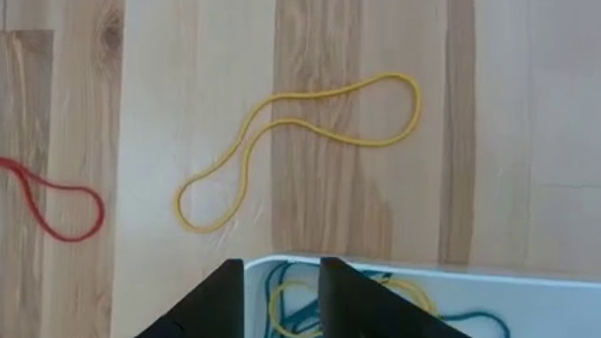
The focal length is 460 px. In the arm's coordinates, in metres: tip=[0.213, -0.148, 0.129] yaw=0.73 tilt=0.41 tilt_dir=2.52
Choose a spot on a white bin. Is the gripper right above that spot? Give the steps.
White bin: at (581, 321)
Spot straight below the gripper: (288, 248)
Error right in the picture ≈ 0.146 m
Error up in the picture ≈ -0.034 m
Picture right, in the arm's axes = (cos(yaw), sin(yaw)) = (cos(0.73), sin(0.73)) = (0.745, 0.667)
Picture up, in the arm's axes = (-sin(yaw), cos(yaw)) = (-0.667, 0.745)
Move = error right × picture right + error up × picture up = 0.146 × (0.745, 0.667) + (-0.034) × (-0.667, 0.745) = (0.131, 0.072) m
Target = tip + move = (0.213, -0.148) + (0.131, 0.072) = (0.344, -0.076) m
Distance to move = √(0.131² + 0.072²) = 0.149 m
Lined up (within 0.02 m)? 0.149 ≥ 0.02, so no
